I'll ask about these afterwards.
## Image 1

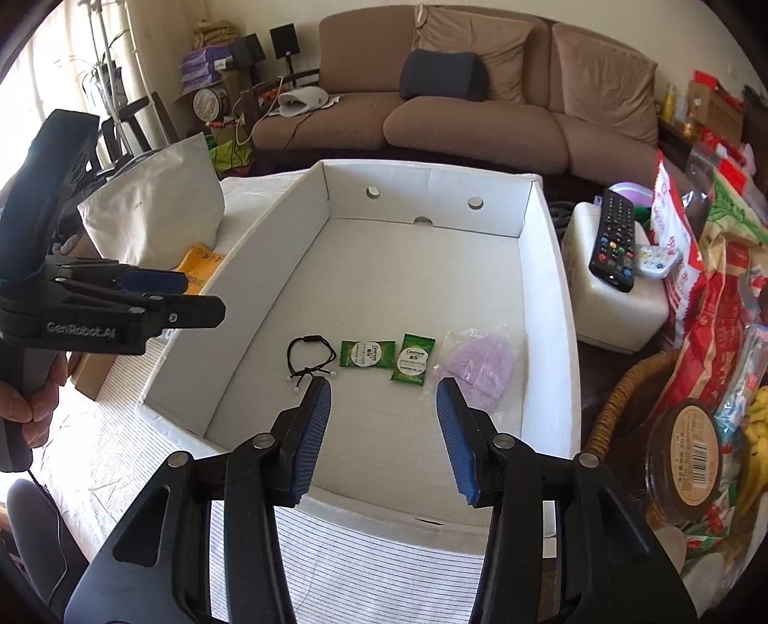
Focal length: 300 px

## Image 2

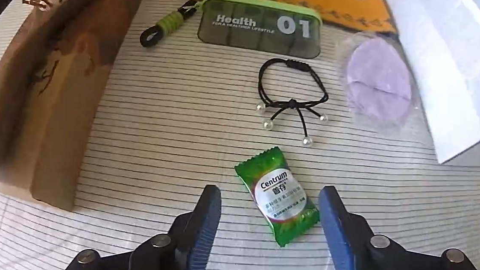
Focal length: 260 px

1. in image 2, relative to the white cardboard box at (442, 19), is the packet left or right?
left
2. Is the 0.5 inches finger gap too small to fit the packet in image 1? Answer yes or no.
Yes
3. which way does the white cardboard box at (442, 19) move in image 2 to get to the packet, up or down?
down
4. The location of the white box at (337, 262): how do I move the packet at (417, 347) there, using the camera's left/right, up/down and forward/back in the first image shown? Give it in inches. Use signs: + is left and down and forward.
[4, -4, 4]
